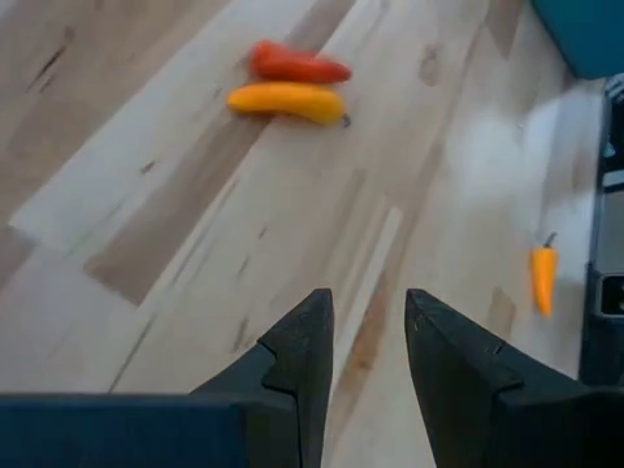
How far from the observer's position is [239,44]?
183mm

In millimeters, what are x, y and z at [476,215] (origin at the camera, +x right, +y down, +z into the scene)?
(110, -13, 277)

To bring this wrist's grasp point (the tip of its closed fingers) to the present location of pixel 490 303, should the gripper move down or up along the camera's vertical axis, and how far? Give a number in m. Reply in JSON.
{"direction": "down", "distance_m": 0.026}

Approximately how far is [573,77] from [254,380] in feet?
1.72

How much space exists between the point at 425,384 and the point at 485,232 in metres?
0.22

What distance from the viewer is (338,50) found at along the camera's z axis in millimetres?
221

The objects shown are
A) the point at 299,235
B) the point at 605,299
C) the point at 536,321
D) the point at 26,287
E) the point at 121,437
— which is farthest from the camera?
the point at 605,299

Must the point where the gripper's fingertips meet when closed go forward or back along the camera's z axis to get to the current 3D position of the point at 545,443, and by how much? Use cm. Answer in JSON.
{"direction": "back", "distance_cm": 6.2}

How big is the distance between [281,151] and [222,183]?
0.03 meters

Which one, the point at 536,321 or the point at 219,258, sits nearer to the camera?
the point at 219,258

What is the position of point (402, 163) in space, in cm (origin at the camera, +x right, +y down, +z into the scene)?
(5.2, -4.0, 23.8)

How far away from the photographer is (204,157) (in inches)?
6.46

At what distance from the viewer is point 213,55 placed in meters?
0.17

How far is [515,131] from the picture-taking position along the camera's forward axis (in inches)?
13.15

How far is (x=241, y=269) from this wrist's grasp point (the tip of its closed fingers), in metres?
0.07

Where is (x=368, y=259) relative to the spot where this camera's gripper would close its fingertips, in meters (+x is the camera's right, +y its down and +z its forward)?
(0.012, -0.007, 0.099)

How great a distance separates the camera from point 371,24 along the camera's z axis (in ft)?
0.79

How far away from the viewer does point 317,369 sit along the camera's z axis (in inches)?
2.89

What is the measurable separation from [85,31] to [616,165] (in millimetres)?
818

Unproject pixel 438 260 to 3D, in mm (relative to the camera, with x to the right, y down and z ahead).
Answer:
(74, 16, 243)

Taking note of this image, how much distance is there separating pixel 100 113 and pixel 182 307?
71mm

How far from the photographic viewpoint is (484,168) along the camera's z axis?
29.3 centimetres

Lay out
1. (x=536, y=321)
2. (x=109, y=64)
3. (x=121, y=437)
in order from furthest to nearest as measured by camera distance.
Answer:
(x=536, y=321) → (x=109, y=64) → (x=121, y=437)

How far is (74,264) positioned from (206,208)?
0.156 feet

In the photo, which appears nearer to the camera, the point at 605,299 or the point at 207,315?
the point at 207,315

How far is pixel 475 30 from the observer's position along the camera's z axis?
0.32 meters

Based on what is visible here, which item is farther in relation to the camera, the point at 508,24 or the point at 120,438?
the point at 508,24
